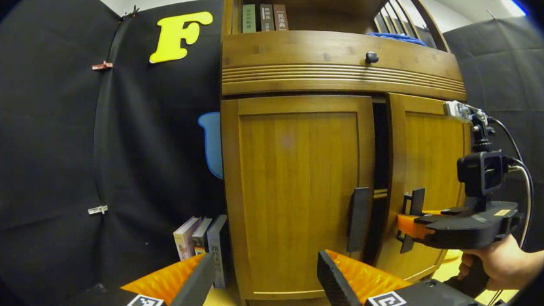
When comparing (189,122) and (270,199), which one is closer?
(270,199)

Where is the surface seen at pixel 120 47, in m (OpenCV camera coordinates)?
(-0.744, -0.606, 0.708)

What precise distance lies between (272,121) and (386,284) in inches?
12.59

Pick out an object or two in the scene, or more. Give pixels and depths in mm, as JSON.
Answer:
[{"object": "shoe cabinet", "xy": [336, 74], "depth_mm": 347}]

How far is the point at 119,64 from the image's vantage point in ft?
2.348

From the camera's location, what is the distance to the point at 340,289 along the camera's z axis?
0.285ft

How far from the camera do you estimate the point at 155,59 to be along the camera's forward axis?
745mm

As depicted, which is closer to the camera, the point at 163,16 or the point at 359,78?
the point at 359,78

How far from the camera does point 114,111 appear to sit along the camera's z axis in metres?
0.726

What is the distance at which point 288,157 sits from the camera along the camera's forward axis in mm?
365

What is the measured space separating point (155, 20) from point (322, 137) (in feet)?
3.478

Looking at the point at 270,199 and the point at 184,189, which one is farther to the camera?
the point at 184,189

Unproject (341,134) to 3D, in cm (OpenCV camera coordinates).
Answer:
(12.5, -3.8, 35.9)

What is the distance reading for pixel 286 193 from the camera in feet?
1.213

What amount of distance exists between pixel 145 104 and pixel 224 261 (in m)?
0.762

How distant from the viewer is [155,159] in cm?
77.7

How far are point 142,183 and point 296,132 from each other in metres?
0.756

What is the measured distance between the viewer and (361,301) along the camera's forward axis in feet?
0.226
